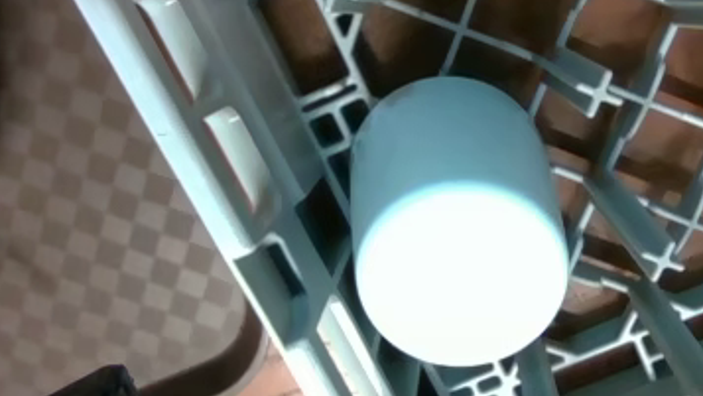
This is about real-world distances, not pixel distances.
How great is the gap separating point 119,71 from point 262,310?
0.074m

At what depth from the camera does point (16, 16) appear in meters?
0.270

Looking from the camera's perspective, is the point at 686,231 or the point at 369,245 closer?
the point at 369,245

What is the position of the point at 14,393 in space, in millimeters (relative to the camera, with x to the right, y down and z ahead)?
(-157, 92, 326)

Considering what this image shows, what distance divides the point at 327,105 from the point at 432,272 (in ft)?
0.337

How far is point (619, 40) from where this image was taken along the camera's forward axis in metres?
0.241

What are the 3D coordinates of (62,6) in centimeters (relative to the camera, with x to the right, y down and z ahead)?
(-11.3, -7.6, 26.6)

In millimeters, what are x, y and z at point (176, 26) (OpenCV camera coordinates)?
(-52, -52, 200)

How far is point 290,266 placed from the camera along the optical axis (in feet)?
0.680

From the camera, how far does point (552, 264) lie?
16.5 centimetres

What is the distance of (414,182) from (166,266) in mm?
163

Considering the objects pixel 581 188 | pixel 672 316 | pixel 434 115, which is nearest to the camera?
pixel 434 115

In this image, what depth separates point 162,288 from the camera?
0.299 meters

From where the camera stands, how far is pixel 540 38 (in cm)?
24.5

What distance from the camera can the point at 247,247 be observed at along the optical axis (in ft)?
0.594

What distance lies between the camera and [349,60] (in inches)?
9.63

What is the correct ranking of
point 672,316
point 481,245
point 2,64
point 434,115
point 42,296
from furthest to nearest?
point 42,296 > point 2,64 > point 672,316 > point 434,115 > point 481,245

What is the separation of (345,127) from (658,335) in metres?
0.142

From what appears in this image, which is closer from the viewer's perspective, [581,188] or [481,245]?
[481,245]

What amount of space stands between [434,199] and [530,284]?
3.4 cm

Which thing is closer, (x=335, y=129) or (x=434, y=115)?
(x=434, y=115)

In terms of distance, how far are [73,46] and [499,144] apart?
0.182 metres

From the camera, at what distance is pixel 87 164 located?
0.285 meters
